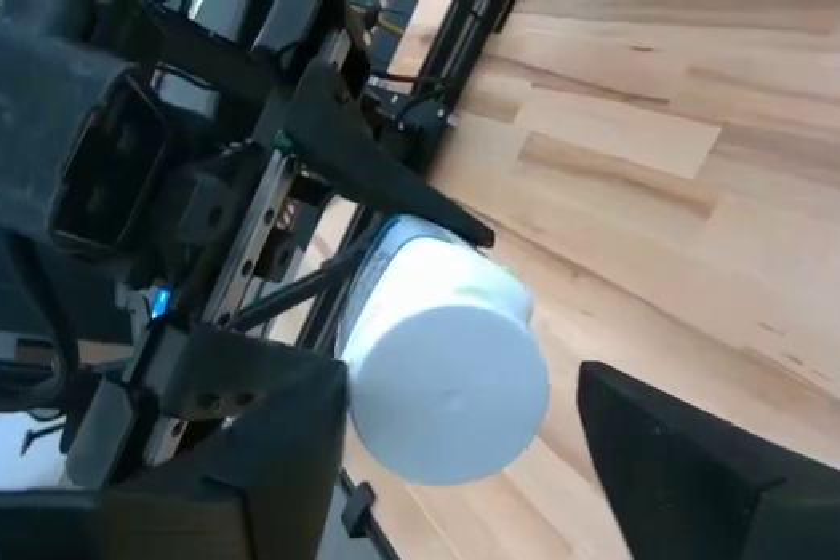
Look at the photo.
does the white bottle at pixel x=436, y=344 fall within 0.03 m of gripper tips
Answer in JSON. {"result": true}
